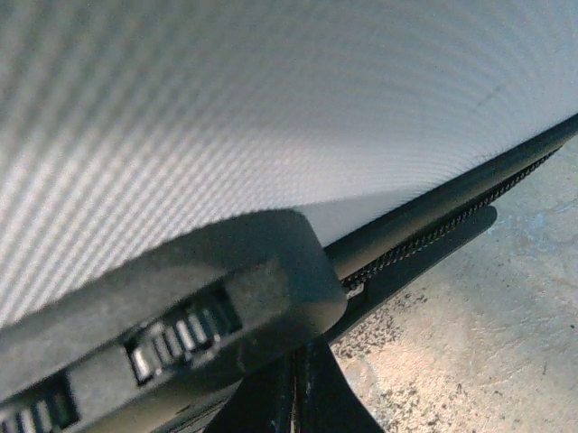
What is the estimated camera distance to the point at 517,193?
203mm

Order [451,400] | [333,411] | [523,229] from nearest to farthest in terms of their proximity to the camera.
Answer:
[333,411], [451,400], [523,229]

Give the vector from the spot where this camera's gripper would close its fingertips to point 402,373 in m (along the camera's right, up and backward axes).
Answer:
(0.056, -0.048, -0.082)

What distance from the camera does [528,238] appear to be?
194mm

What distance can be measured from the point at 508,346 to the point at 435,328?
0.04 metres

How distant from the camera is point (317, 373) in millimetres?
64

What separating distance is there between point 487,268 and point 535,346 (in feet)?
0.14

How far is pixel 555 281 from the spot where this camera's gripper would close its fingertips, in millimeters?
167

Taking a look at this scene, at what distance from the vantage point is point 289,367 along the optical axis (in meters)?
0.07

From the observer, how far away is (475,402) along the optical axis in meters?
0.17

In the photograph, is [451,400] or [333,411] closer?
[333,411]

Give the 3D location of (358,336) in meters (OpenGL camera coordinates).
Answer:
(0.036, -0.064, -0.185)

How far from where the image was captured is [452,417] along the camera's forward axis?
0.558ft

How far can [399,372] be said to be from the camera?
0.18 m

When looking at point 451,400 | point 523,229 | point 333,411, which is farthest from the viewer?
point 523,229

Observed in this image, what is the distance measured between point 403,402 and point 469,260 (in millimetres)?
82

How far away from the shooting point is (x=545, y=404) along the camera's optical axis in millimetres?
169

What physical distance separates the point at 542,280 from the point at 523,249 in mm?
18

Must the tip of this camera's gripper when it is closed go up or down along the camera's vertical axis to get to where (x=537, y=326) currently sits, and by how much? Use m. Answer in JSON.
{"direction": "down", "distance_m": 0.025}

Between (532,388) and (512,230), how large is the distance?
0.264 feet

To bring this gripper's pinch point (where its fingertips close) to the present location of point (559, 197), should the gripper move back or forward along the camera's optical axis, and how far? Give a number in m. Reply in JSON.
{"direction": "forward", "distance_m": 0.105}

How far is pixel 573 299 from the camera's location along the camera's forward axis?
183 millimetres

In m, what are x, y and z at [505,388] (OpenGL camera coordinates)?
(0.106, -0.086, -0.172)

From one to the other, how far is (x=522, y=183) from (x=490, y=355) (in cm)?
10.0

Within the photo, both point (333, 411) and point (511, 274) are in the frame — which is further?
point (511, 274)

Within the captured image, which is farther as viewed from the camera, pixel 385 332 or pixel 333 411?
pixel 385 332

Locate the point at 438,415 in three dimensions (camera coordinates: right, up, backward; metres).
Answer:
(0.073, -0.098, -0.171)
